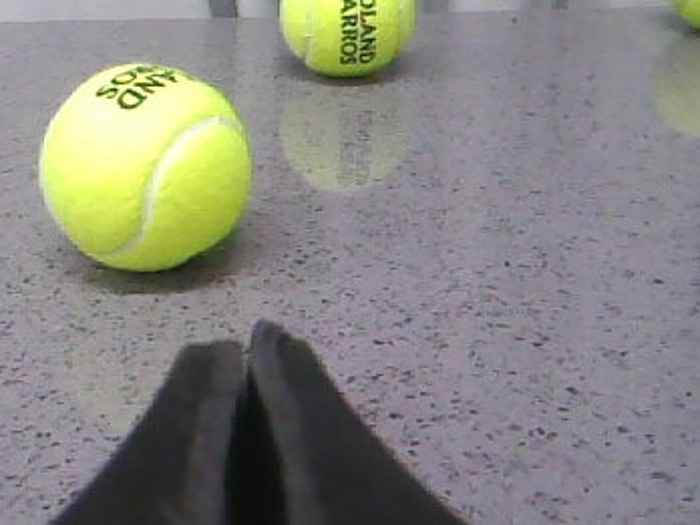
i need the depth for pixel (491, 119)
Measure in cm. approx. 45.9 cm
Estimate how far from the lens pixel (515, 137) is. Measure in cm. approx. 43.9 cm
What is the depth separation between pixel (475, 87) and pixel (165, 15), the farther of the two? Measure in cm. approx. 12.3 cm
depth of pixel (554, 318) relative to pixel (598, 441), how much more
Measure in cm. approx. 5.0 cm
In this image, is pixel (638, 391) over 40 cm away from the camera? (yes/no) no
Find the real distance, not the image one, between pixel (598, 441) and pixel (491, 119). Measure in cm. approx. 23.1 cm
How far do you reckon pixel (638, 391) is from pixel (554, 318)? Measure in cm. approx. 3.8 cm
